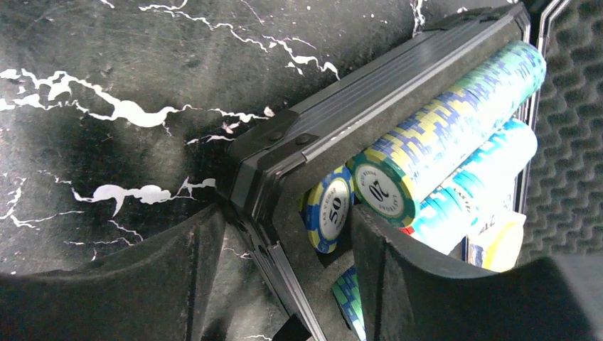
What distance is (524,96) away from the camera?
173 millimetres

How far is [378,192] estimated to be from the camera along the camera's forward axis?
135 millimetres

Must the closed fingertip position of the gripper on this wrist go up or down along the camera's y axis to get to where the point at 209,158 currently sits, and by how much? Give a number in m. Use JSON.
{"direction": "up", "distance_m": 0.024}

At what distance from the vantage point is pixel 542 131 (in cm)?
22.7

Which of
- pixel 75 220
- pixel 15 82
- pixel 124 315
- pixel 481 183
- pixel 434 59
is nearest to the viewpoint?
pixel 124 315

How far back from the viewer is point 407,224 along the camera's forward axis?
0.136 metres

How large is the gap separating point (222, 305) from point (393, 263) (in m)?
0.122

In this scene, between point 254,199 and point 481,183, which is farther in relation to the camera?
point 481,183

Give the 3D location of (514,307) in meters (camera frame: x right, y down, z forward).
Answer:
(0.029, 0.018, 0.041)

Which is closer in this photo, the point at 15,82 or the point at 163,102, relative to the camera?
the point at 15,82

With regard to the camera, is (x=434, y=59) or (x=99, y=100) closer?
(x=99, y=100)

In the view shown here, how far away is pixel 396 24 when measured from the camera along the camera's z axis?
0.628 feet

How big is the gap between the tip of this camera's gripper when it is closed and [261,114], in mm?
48

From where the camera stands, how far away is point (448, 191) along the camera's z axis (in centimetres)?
17.2

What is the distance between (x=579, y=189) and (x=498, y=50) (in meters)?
0.171

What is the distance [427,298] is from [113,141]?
0.118m

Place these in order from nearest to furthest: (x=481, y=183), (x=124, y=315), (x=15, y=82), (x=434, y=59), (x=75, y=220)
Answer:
(x=124, y=315) < (x=15, y=82) < (x=75, y=220) < (x=434, y=59) < (x=481, y=183)

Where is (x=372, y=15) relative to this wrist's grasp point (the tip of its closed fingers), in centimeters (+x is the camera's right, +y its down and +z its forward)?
(4.8, -10.9, 2.8)

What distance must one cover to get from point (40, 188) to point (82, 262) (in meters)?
0.034

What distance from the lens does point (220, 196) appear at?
124 millimetres

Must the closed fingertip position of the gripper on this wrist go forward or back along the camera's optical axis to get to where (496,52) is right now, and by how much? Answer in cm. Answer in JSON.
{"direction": "forward", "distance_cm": 2.5}

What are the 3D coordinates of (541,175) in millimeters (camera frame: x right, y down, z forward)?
(193, 2, 246)

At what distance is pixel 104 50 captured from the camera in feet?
0.354

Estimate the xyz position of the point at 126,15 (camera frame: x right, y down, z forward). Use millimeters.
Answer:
(-63, -56, 109)

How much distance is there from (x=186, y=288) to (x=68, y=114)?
0.241 ft

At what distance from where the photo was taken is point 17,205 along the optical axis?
0.345 ft

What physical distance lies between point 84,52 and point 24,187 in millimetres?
51
